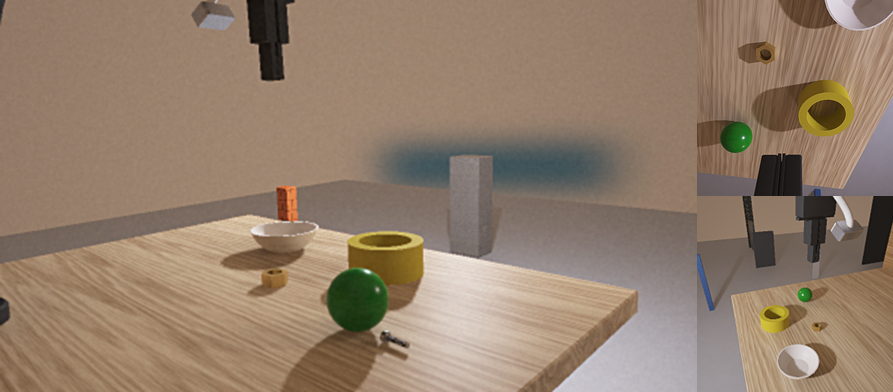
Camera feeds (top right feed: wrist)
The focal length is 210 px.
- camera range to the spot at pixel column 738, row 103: 0.44 m
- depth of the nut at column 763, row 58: 0.38 m
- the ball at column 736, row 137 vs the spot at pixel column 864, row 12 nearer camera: the spot at pixel column 864, row 12
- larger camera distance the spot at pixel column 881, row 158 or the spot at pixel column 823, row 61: the spot at pixel column 881, row 158
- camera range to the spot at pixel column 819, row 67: 0.39 m
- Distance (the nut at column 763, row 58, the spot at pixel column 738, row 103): 0.12 m
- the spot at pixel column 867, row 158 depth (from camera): 1.51 m
